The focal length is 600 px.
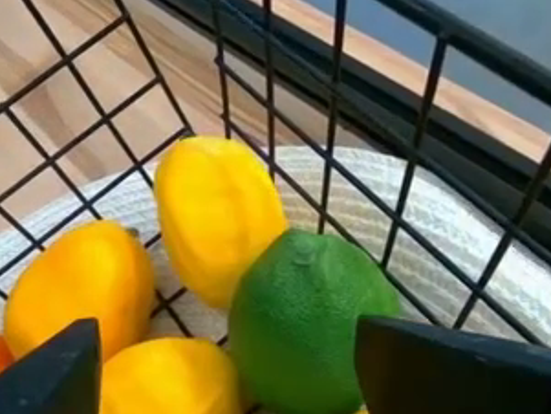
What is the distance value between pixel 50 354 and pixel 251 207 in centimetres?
12.9

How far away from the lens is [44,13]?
1.165 feet

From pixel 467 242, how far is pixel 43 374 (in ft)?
0.59

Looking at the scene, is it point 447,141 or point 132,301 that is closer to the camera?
point 132,301

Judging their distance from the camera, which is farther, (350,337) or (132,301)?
(132,301)

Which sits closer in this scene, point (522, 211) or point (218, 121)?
point (522, 211)

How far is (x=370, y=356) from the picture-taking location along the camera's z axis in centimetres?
10.2

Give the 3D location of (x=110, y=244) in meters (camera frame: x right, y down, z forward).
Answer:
(-0.061, 0.014, 0.213)

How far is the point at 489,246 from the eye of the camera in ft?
0.73

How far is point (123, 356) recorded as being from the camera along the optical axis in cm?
18.8

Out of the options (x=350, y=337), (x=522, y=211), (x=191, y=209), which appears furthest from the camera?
(x=191, y=209)

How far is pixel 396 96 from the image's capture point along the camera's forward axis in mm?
255

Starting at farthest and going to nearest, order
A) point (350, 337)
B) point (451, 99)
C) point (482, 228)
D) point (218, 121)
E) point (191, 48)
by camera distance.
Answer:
point (191, 48)
point (218, 121)
point (451, 99)
point (482, 228)
point (350, 337)

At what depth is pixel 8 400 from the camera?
0.07 meters

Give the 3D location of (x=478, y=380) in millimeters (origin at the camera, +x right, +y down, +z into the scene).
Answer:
(25, 22, 77)

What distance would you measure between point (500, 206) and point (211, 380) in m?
0.12

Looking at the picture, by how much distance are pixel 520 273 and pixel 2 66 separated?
0.29 metres

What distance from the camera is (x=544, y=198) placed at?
226 millimetres

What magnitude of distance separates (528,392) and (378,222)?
0.555ft

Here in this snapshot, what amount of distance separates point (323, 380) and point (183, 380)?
0.05m

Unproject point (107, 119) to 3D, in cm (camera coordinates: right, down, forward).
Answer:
(-6.6, -3.4, 22.7)

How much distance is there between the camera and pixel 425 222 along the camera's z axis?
9.12 inches

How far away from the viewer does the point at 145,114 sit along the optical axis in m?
0.30
